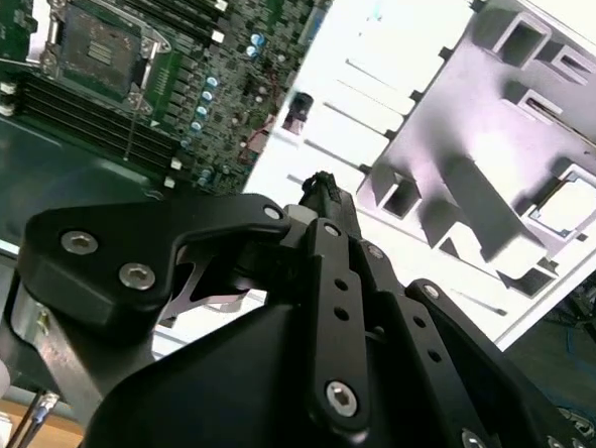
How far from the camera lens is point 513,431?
0.276 ft

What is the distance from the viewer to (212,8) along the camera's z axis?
302mm

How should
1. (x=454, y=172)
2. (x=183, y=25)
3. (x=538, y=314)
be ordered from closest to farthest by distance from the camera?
(x=183, y=25)
(x=454, y=172)
(x=538, y=314)

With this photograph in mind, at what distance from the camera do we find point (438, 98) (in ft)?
1.118

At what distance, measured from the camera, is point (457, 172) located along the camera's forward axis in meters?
0.363

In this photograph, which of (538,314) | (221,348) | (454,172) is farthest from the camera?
(538,314)

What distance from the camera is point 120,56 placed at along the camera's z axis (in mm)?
323

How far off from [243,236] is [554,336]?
1.855 m

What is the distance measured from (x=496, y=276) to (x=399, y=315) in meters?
0.398

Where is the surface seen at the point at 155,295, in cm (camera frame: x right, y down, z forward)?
(-2.6, 1.3, 7.3)

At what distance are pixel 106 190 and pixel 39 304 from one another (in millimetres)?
299

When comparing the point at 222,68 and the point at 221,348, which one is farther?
the point at 222,68

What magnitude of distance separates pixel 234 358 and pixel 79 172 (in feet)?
1.096

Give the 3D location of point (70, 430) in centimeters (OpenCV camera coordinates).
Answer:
(-49.5, 44.8, 85.4)

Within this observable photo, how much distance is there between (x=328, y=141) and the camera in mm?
372

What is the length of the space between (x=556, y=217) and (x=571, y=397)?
1.877 meters

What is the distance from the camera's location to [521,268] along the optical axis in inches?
10.09

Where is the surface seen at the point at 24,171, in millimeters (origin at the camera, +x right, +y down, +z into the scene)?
(-217, -42, 315)

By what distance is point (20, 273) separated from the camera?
0.242 ft

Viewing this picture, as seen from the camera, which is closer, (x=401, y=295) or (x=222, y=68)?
(x=401, y=295)

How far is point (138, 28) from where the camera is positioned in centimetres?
31.3

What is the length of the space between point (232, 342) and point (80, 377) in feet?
0.087

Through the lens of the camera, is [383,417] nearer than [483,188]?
Yes
